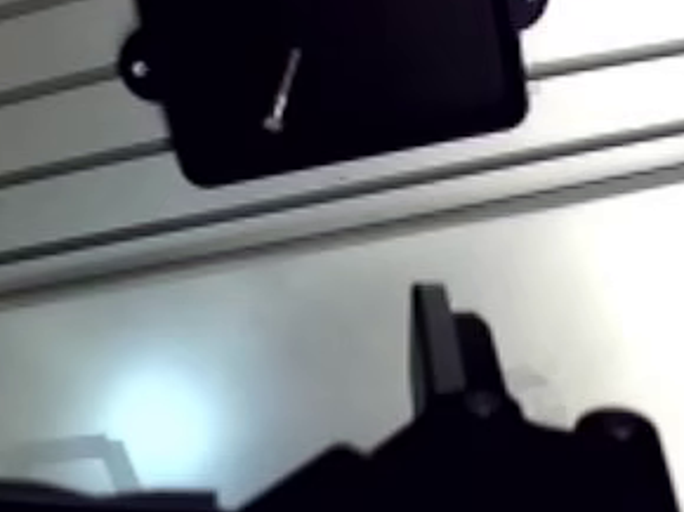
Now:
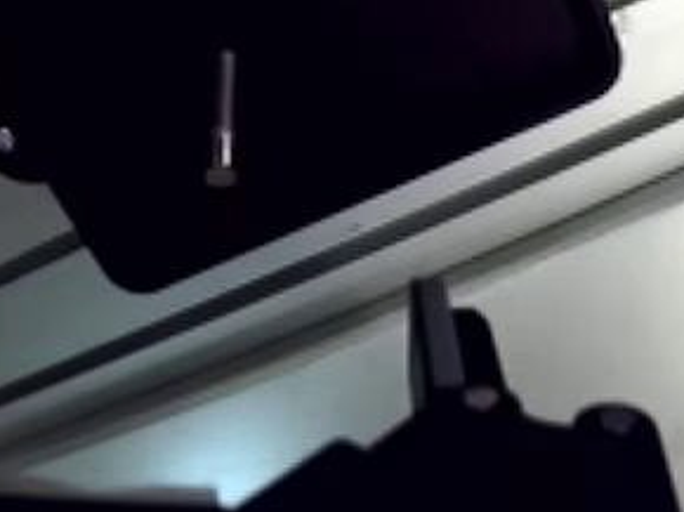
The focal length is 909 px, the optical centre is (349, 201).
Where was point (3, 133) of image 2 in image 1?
[140, 64]
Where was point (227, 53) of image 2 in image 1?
[295, 50]
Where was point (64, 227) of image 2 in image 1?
[161, 134]
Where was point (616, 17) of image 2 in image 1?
[531, 84]
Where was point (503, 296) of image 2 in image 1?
[426, 243]
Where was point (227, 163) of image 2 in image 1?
[279, 117]
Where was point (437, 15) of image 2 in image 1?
[424, 58]
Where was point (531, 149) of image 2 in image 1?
[462, 154]
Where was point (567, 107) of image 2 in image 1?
[489, 130]
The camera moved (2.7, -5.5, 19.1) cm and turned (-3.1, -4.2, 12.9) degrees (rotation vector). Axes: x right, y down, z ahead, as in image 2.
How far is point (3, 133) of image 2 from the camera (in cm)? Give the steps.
In image 1: (140, 64)
Lens distortion: too large to triangulate
Estimated depth ~ 30.7 cm
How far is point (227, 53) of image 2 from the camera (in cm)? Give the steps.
In image 1: (295, 50)
Lens distortion: small
With the camera's turn undone = (295, 50) rotated by (3.1, 4.2, -12.9) degrees = (323, 8)
Disparity in x = 323 - 227 = 96 px
Pixels from centre = 323 - 349 = -26 px
Depth = (focal length * move right - pixels from centre * move ahead) / disparity = (909 * 2.7 - (-26) * 19.1) / 96 = (2454.3 - (-496.6)) / 96 = 2950.9 / 96 = 30.7 cm
